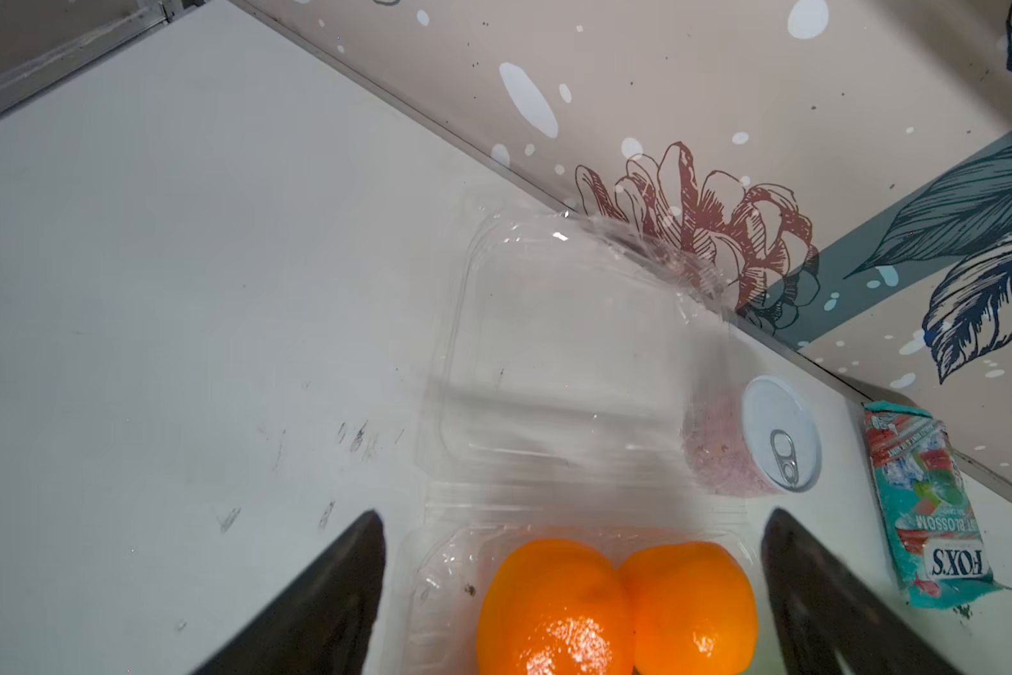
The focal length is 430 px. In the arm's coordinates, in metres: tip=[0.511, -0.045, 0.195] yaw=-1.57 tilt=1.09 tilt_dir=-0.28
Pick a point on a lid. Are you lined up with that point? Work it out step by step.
Lid: at (558, 337)
Going straight down, the gripper lands at: (415, 553)
Error right in the image ≈ 0.079 m
Error up in the image ≈ 0.132 m
Image right, in the arm's axes = (cos(yaw), sin(yaw)) = (cos(-1.57), sin(-1.57)) = (0.001, -1.000)
Image up, in the arm's axes = (-sin(yaw), cos(yaw)) = (1.000, 0.001)
Move = error right × image right + error up × image up = 0.079 × (0.001, -1.000) + 0.132 × (1.000, 0.001) = (0.132, -0.079) m
Target = tip + move = (0.511, -0.045) + (0.132, -0.079) = (0.643, -0.124) m
Length of the move = √(0.132² + (-0.079)²) = 0.154 m
Lined up (within 0.02 m)? 0.154 ≥ 0.02, so no
